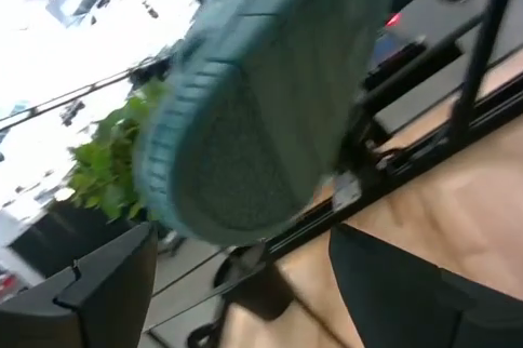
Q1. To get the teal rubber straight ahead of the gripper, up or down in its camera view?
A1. up

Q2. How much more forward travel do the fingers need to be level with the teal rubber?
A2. 21 mm

